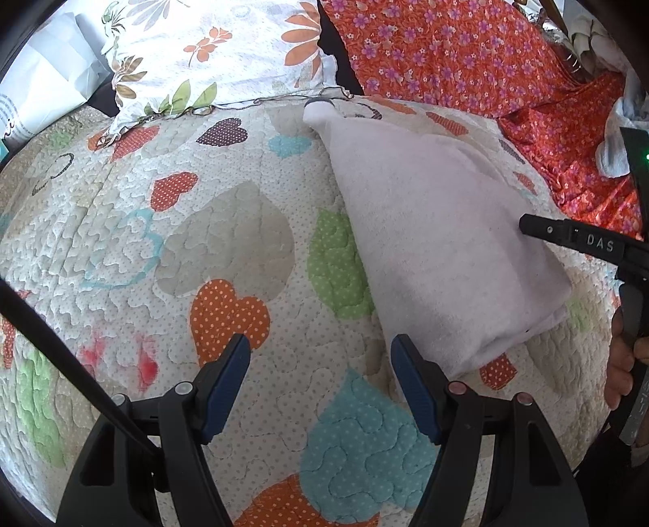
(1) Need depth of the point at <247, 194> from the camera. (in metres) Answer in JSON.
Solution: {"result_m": 0.215}
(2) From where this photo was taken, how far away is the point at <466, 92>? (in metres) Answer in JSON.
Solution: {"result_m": 0.424}
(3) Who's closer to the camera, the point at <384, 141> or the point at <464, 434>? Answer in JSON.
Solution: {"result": "point at <464, 434>"}
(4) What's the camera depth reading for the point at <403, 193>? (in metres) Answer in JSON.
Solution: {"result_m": 0.149}
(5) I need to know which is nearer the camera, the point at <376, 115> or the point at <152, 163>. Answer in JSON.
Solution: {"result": "point at <152, 163>"}
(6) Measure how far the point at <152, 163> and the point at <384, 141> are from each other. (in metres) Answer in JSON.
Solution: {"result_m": 0.273}
